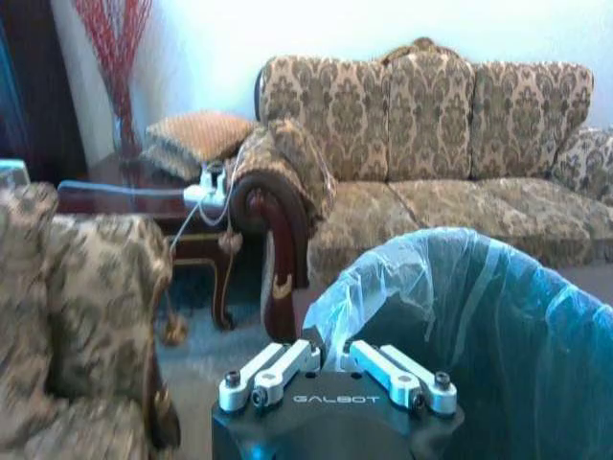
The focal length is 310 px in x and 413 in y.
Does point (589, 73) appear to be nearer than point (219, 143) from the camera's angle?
No

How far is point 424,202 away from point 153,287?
1241mm

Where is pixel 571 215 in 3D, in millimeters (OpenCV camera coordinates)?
(1221, -55, 1445)

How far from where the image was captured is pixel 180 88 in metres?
1.857

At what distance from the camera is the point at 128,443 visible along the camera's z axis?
617 mm

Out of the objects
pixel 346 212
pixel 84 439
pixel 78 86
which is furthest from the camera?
pixel 78 86

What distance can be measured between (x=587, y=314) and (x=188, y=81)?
2.017m

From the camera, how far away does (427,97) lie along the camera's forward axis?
1761 millimetres

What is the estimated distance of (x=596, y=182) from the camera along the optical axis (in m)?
1.651

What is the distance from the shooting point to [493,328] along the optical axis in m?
0.255

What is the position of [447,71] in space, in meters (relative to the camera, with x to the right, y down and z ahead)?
(0.777, -0.683, 1.760)

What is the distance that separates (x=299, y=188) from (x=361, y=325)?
1092 mm

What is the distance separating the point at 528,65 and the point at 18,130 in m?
2.735

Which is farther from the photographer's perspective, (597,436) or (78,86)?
(78,86)

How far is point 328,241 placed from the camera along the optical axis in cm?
126.5

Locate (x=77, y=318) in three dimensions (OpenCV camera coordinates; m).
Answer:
(-0.528, 0.148, 0.688)

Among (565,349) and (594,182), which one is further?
(594,182)

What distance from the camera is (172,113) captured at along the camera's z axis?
1.871 meters

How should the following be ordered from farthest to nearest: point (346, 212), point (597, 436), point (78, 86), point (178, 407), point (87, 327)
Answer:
point (78, 86) > point (346, 212) > point (178, 407) > point (87, 327) > point (597, 436)

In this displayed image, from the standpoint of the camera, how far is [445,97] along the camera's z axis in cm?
177.3

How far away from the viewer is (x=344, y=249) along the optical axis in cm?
125.8

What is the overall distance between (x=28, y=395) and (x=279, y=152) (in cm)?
98.6

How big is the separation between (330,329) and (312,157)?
1.238 metres
